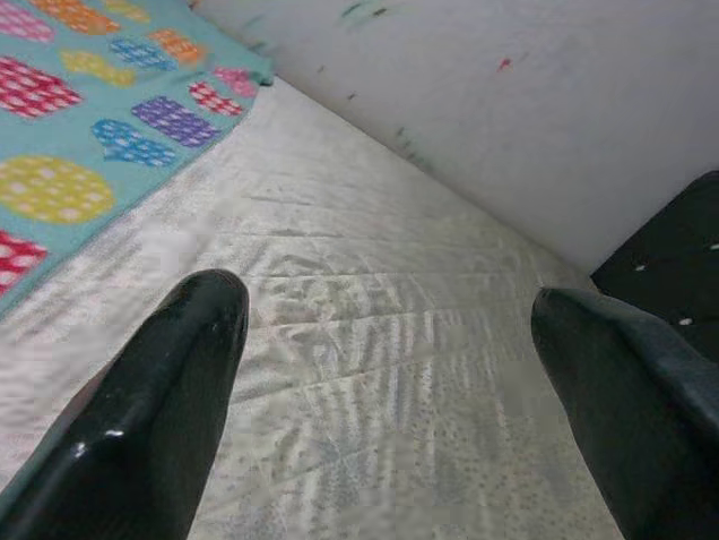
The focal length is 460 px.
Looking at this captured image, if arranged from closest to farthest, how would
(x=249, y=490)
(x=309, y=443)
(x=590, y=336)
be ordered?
(x=590, y=336)
(x=249, y=490)
(x=309, y=443)

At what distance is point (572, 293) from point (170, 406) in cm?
7.6

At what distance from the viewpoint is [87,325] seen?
0.47 m

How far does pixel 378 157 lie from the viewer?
4.317 feet

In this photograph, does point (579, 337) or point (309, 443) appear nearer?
point (579, 337)

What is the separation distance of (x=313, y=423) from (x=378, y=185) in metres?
0.76

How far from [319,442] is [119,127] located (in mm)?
595

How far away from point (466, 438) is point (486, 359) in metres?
0.22

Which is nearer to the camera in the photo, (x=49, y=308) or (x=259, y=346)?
(x=49, y=308)

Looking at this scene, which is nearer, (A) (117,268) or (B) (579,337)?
(B) (579,337)

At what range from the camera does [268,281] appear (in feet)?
2.20

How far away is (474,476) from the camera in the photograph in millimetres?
603

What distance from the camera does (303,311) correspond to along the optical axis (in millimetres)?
663

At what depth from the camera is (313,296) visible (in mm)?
702

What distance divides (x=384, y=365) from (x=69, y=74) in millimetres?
717

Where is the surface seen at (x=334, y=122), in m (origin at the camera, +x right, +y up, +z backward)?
(-0.071, 0.427, -1.332)

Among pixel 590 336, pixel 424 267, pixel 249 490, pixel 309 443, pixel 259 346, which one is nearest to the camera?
pixel 590 336

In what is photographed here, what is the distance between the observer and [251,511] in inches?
16.58

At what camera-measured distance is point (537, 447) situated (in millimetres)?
727

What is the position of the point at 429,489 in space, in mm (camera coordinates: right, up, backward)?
(84, -264, -548)

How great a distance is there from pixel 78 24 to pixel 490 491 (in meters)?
1.11

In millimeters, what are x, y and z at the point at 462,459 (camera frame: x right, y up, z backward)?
(141, -255, -616)

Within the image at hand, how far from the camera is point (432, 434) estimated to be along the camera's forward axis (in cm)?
61.8
